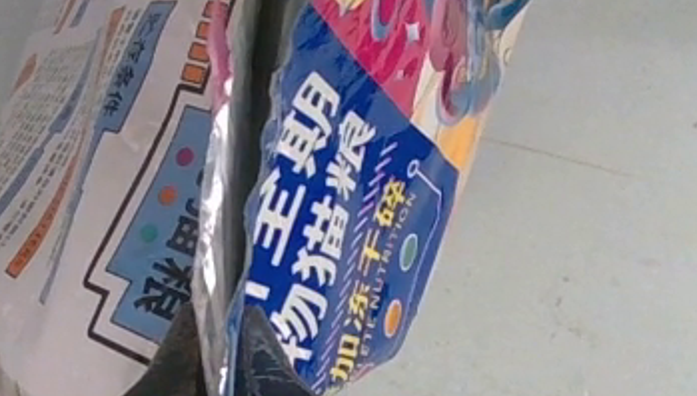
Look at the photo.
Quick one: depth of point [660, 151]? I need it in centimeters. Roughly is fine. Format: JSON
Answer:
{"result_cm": 40}
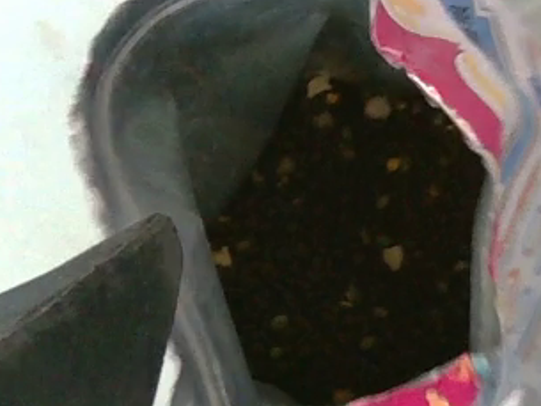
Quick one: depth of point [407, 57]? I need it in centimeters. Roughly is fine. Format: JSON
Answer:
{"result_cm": 24}
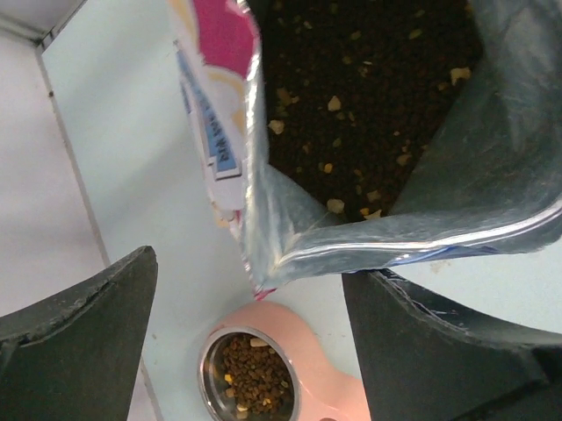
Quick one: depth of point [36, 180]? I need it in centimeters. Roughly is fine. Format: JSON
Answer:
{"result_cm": 57}
